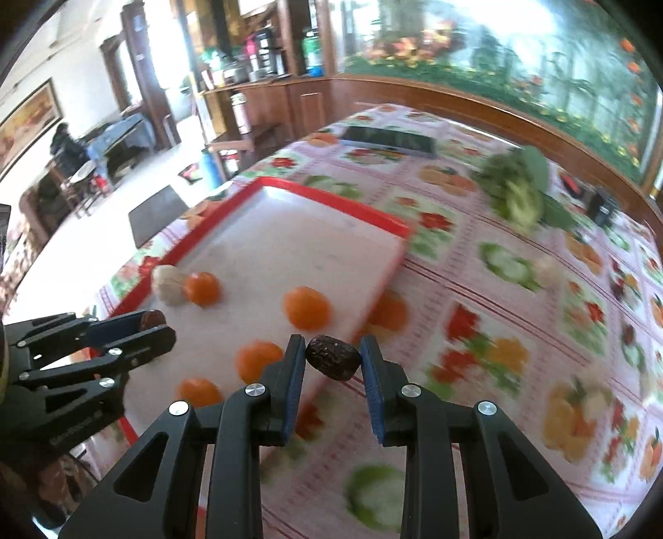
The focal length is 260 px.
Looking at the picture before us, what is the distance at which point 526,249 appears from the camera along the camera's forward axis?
0.236 m

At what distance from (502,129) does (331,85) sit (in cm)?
90.7

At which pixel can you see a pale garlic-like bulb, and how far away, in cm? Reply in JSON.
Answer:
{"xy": [168, 284], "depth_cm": 20.4}

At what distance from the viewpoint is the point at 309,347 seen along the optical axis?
0.119 metres

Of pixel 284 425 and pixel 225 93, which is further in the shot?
pixel 225 93

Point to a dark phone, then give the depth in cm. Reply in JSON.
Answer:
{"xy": [389, 141], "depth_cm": 38.5}

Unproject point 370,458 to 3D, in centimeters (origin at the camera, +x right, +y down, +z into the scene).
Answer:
(2.8, 12.5, 14.1)

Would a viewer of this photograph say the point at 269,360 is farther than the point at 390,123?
No

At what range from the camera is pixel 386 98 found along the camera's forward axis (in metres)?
1.021

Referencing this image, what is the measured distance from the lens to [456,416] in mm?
65

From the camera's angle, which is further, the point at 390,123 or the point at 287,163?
the point at 390,123

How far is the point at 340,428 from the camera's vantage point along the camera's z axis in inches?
6.18

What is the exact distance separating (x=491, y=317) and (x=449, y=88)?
118.5 centimetres

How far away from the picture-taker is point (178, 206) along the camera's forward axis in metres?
0.839

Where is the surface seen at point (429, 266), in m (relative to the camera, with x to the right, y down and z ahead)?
(0.097, -0.010, 0.235)

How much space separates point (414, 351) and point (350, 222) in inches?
5.94

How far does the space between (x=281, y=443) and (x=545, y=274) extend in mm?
274

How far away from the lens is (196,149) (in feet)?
7.904

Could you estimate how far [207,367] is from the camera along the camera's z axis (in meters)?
0.186
